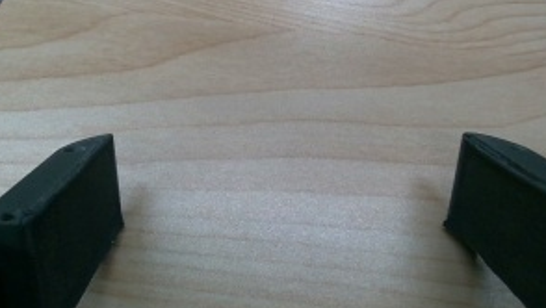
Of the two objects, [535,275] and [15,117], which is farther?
[15,117]

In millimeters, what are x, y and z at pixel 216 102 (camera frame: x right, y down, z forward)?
(-16, -15, 115)

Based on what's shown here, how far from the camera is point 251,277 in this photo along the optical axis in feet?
0.316

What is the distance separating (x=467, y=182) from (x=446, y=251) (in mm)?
24

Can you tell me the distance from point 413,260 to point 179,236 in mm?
57

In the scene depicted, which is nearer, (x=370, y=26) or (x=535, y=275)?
(x=535, y=275)

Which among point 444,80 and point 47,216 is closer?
point 47,216

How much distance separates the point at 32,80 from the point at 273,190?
80mm

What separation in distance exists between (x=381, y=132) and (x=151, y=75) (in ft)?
0.227

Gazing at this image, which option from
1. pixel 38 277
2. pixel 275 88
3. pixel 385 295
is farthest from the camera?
pixel 275 88

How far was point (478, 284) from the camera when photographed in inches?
3.85

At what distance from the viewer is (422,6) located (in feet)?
0.436

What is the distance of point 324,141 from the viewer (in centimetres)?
11.1

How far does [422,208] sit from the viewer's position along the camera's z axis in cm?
10.5

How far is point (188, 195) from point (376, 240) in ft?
0.157

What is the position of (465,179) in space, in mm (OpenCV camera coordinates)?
(39, 5, 85)

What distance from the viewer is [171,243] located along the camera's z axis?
3.89 inches

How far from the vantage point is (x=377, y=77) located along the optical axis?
0.121 meters

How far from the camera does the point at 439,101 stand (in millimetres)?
118

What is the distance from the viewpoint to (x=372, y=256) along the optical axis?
9.9 cm

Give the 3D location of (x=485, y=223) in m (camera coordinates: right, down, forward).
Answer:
(0.041, 0.013, 0.080)

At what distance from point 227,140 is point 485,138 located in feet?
0.203

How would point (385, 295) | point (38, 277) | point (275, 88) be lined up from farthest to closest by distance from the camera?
point (275, 88) → point (385, 295) → point (38, 277)
